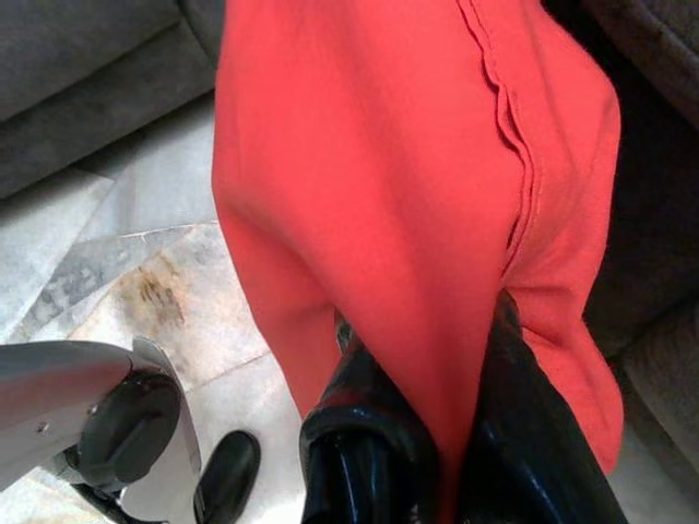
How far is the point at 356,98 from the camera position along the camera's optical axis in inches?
2.86

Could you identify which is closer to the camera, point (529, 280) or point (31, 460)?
point (529, 280)

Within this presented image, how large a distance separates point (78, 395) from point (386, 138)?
276mm

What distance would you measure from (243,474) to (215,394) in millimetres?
123

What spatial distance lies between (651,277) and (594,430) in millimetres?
166

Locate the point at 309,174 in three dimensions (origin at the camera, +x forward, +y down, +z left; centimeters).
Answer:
(7.3, -1.4, 0.6)

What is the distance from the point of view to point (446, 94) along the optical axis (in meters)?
0.07

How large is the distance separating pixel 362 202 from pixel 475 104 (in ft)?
0.08

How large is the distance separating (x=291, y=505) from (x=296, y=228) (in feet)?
1.93

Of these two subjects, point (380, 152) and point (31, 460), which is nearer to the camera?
point (380, 152)

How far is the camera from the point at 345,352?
60 mm

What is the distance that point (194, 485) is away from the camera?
0.43 m

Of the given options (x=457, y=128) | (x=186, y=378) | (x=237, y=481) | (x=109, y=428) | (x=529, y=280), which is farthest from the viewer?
(x=186, y=378)

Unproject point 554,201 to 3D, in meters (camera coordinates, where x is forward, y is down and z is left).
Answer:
(0.071, -0.009, -0.034)

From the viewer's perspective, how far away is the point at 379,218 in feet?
0.21

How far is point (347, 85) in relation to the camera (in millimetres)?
74

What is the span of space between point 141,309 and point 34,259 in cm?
29.4

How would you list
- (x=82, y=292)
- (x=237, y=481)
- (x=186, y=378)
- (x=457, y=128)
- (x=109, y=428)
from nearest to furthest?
(x=457, y=128)
(x=109, y=428)
(x=237, y=481)
(x=186, y=378)
(x=82, y=292)

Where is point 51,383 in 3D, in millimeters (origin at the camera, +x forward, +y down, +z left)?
(249, 72, 168)

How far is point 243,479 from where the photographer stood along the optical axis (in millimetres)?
566

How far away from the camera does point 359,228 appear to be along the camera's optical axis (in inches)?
2.53

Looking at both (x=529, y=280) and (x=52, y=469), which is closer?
(x=529, y=280)

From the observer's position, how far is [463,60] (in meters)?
0.07
